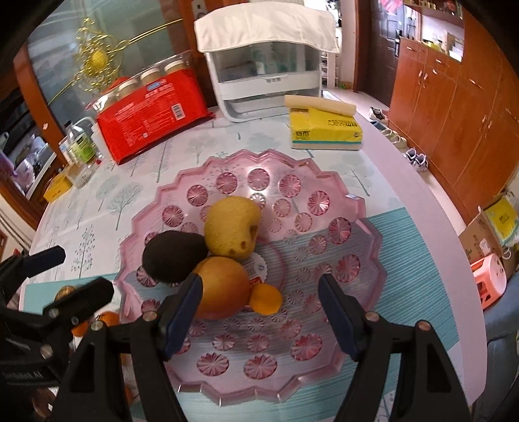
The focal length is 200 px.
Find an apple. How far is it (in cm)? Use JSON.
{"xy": [222, 287], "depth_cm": 15.7}
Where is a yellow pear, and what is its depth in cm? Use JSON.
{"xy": [234, 226], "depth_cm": 19.4}
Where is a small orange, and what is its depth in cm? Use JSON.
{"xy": [267, 299], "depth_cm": 18.2}
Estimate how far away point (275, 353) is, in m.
0.147
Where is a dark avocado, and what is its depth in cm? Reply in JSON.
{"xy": [174, 256], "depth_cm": 18.0}
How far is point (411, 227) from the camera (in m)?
0.233
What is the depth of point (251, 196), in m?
0.261
